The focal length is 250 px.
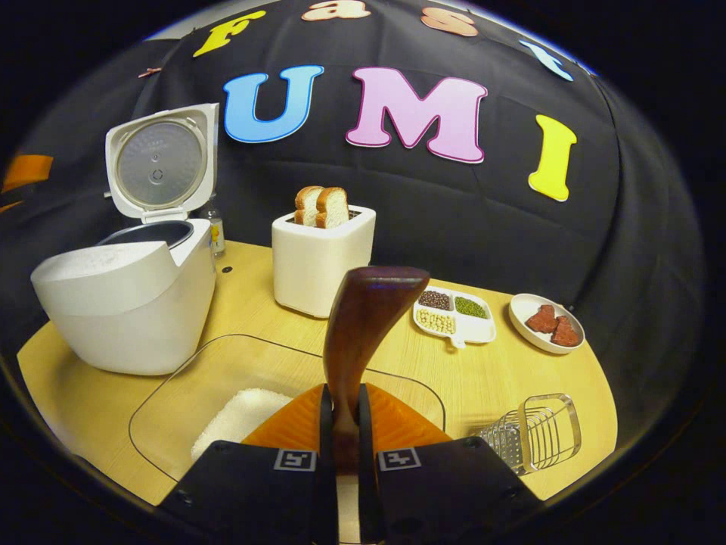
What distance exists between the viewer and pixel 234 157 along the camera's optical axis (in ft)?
1.907

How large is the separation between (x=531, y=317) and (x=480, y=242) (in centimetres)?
28.9

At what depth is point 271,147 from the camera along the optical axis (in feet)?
1.890

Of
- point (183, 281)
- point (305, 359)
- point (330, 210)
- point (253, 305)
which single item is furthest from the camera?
point (253, 305)

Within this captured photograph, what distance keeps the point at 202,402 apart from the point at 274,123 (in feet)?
2.438

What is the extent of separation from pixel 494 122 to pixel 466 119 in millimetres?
85

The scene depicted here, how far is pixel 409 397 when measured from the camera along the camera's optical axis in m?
0.264

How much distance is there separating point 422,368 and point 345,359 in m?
0.263

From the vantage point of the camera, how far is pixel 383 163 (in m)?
0.572

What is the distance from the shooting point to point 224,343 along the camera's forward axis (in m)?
0.306

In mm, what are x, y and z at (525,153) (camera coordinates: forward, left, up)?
(475, -454, 369)

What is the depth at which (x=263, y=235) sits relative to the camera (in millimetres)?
721

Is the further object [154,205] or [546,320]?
[546,320]

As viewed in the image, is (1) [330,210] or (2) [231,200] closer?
(1) [330,210]

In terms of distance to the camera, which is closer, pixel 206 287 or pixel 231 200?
pixel 206 287

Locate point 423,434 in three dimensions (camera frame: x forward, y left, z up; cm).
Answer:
(7.7, -2.7, -7.6)

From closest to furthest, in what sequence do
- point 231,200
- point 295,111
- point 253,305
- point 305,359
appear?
point 305,359
point 253,305
point 295,111
point 231,200

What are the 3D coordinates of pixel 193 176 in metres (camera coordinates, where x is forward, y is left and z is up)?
(0.312, 0.289, 0.192)

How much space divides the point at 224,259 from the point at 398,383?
547 mm

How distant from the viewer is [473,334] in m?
0.371

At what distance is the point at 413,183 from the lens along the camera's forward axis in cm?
58.4

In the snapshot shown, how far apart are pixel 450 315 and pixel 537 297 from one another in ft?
0.858

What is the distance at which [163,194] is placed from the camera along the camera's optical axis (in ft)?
1.026
